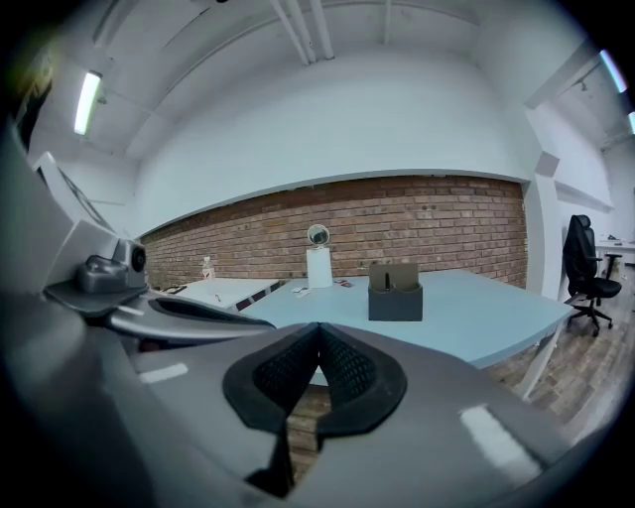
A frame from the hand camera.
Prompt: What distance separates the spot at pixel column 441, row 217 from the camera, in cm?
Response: 82.6 centimeters

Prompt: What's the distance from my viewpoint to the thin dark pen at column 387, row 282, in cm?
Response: 39.6 centimeters

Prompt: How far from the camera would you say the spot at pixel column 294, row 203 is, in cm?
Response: 103.9 centimeters

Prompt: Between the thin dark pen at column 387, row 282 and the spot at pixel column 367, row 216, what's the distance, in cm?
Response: 64.1 centimeters

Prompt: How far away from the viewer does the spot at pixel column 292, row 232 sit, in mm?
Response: 1057 millimeters

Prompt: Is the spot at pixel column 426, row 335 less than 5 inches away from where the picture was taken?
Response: No

